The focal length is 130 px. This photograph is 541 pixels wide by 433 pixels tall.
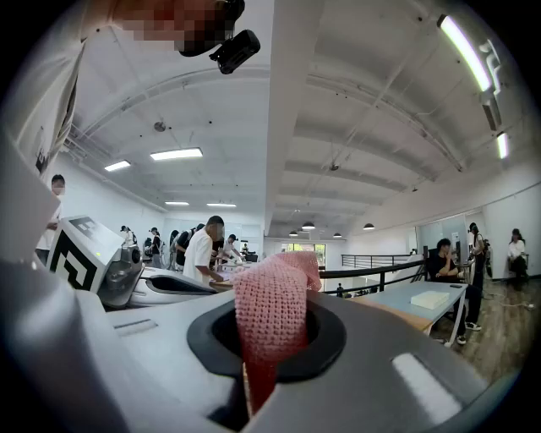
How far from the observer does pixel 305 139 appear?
9.074ft

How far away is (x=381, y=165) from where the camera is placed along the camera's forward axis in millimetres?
3036

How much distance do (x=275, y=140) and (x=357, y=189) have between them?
16.520 feet

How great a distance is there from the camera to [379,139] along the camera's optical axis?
2194 millimetres

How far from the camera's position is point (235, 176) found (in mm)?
4410

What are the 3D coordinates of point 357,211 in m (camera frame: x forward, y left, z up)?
(6.302, -4.856, 0.444)

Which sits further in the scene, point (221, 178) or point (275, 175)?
point (221, 178)

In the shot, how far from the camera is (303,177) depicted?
4.28 m

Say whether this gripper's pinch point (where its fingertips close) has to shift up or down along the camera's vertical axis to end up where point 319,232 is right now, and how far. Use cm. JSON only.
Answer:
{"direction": "down", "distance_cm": 65.5}

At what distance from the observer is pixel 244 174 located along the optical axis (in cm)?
429.1

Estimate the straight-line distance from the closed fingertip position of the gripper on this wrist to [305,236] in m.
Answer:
7.33

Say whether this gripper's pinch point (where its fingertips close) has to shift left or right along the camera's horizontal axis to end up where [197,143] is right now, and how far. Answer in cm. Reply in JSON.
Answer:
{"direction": "left", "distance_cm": 186.7}

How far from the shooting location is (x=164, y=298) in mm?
96

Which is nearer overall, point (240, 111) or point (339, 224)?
point (240, 111)

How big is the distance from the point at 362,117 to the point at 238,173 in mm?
3829

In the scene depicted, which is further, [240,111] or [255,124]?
[255,124]

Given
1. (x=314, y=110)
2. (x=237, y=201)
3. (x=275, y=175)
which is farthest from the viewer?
(x=237, y=201)

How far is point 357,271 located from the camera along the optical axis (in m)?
1.32

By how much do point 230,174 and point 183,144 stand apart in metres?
1.86

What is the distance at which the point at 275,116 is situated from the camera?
30.83 inches

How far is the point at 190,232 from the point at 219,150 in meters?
2.44

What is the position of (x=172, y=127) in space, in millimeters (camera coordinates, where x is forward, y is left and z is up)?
(2130, 2224, 2127)

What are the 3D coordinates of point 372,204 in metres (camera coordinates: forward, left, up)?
(5.207, -4.971, 0.756)

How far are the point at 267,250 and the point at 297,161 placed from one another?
480.0 cm

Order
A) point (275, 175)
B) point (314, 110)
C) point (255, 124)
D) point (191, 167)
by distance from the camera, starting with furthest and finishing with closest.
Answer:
point (191, 167) → point (255, 124) → point (314, 110) → point (275, 175)

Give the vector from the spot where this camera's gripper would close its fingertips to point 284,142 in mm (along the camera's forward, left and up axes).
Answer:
(933, -138, 746)

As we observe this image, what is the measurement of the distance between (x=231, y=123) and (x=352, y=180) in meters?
4.03
